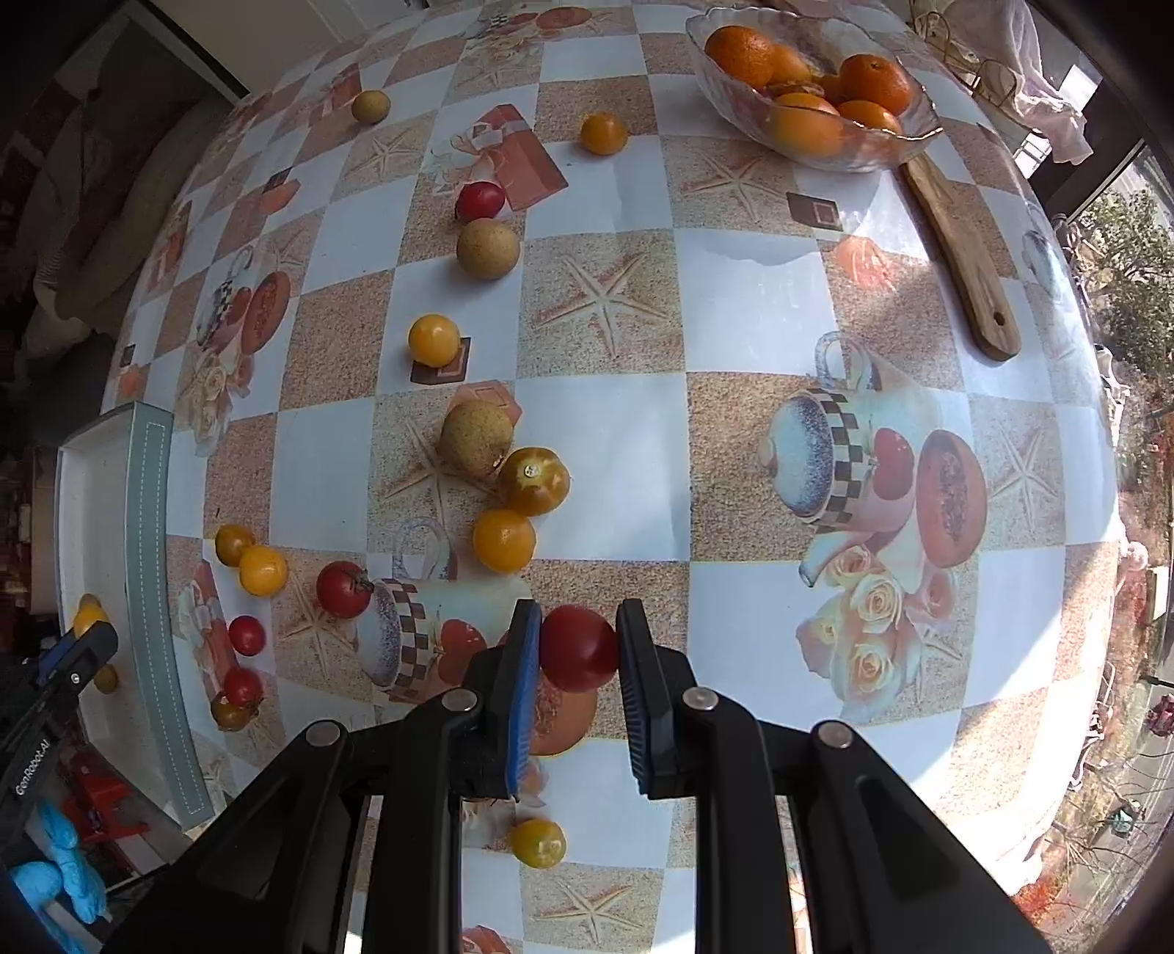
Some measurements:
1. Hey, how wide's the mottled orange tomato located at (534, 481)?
About 2.2 centimeters.
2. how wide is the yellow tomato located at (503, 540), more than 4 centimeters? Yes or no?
No.
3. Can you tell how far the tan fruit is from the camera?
Depth: 14.2 centimeters.
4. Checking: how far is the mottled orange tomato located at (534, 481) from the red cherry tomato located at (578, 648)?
I'd say 5.4 centimeters.
